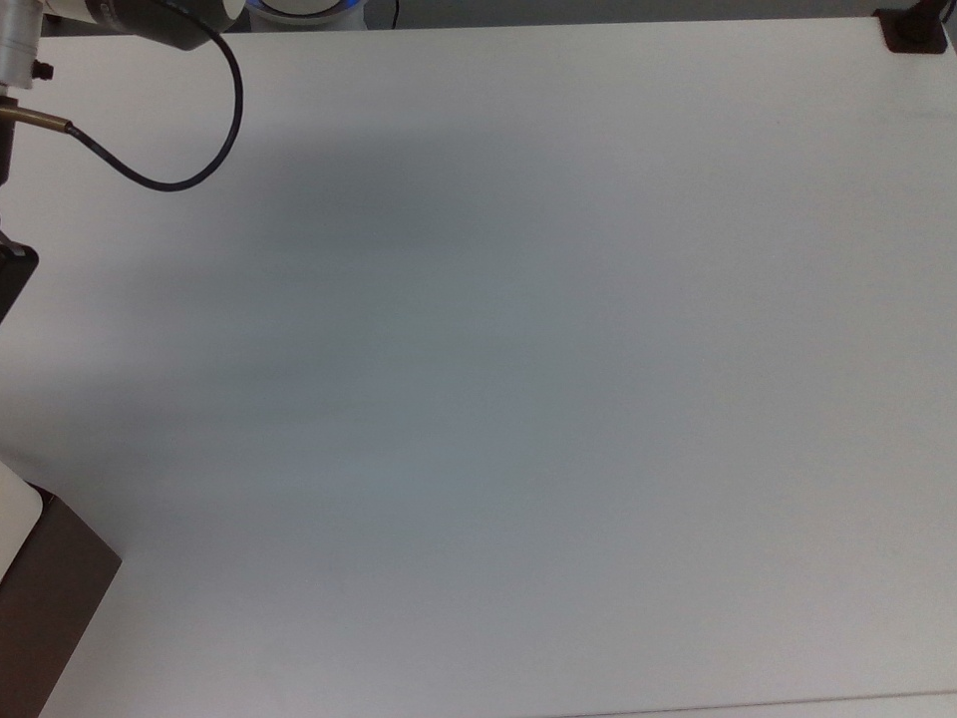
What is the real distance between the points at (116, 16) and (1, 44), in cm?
10.0
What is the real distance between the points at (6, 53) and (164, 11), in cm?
10.1
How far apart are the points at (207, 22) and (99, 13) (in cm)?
6.8
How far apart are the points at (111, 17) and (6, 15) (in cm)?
9.5
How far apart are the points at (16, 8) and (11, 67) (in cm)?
3.0
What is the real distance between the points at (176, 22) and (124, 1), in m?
0.033
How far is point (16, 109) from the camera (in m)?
0.501
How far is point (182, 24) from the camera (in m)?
0.539
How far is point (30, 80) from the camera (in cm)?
49.5
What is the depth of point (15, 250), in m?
0.484
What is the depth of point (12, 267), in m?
0.488
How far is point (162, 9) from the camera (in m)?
0.528
